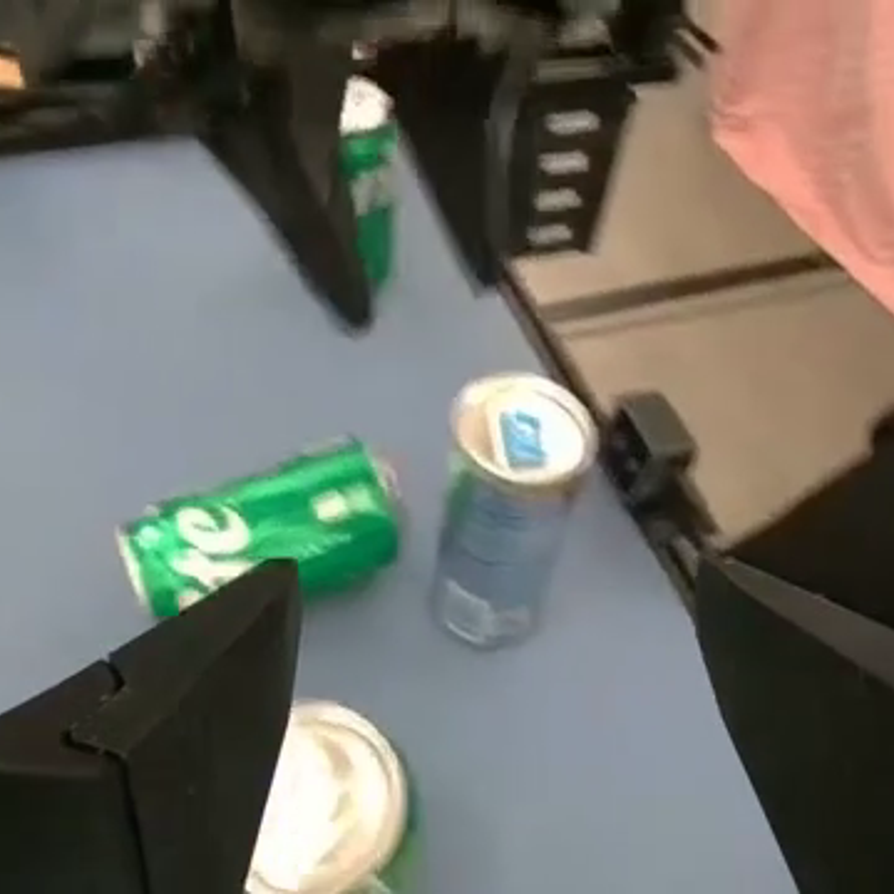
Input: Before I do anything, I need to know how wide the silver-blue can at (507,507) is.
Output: That'd be about 4.9 cm.
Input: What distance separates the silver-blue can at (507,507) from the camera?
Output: It's 30.6 cm away.
